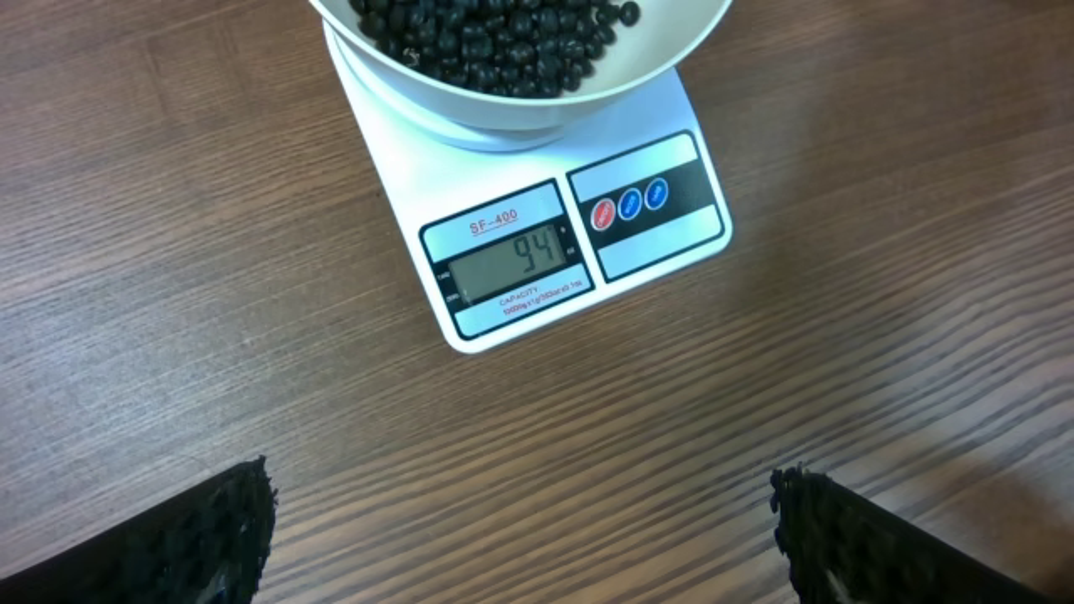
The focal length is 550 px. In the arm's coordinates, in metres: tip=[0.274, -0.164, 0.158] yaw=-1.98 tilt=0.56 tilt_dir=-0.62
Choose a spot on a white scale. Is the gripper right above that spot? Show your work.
White scale: at (546, 223)
Spot straight below the gripper: (490, 405)
Gap right in the image ≈ 0.023 m
Gap up in the image ≈ 0.084 m
Image right, in the arm's axes = (cos(yaw), sin(yaw)) = (cos(-1.98), sin(-1.98)) = (-0.398, -0.917)
Image up, in the arm's axes = (-sin(yaw), cos(yaw)) = (0.917, -0.398)
Move = gap right · image right + gap up · image up = 0.023 · (-0.398, -0.917) + 0.084 · (0.917, -0.398) = (0.068, -0.055) m
Goal = tip + move = (0.274, -0.164) + (0.068, -0.055) = (0.342, -0.219) m
Distance to move = √(0.068² + (-0.055)²) = 0.087 m
Lined up (within 0.02 m)? 0.087 ≥ 0.02, so no
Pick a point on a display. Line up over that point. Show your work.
Display: at (524, 257)
Spot straight below the gripper: (490, 405)
Gap right in the image ≈ 0.014 m
Gap up in the image ≈ 0.069 m
Image right, in the arm's axes = (cos(yaw), sin(yaw)) = (cos(-1.98), sin(-1.98)) = (-0.398, -0.917)
Image up, in the arm's axes = (-sin(yaw), cos(yaw)) = (0.917, -0.398)
Move = gap right · image right + gap up · image up = 0.014 · (-0.398, -0.917) + 0.069 · (0.917, -0.398) = (0.058, -0.040) m
Goal = tip + move = (0.274, -0.164) + (0.058, -0.040) = (0.332, -0.204) m
Distance to move = √(0.058² + (-0.040)²) = 0.070 m
Lined up already (within 0.02 m)? 0.070 ≥ 0.02, so no
